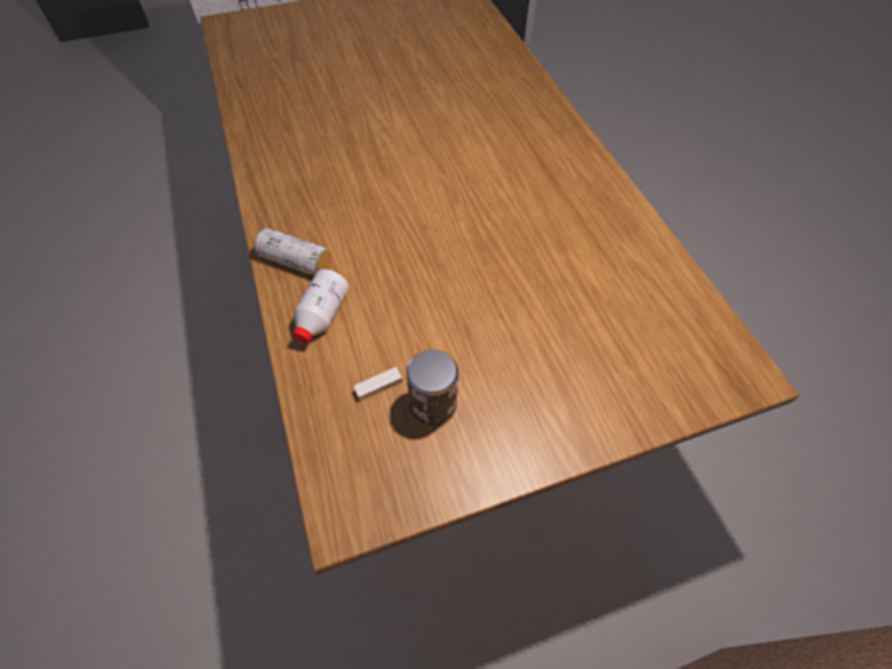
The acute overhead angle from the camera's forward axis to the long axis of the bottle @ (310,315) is 18 deg.
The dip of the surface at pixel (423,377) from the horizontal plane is 0 deg.
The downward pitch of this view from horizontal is 57 deg.
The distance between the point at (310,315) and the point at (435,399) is 27 centimeters.
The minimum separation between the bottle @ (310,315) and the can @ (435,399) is 18 centimeters.
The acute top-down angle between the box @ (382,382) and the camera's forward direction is 62 deg.
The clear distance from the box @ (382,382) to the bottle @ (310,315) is 11 centimeters.
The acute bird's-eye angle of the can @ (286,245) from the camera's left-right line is 23 deg.
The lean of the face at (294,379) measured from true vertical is 90 deg.
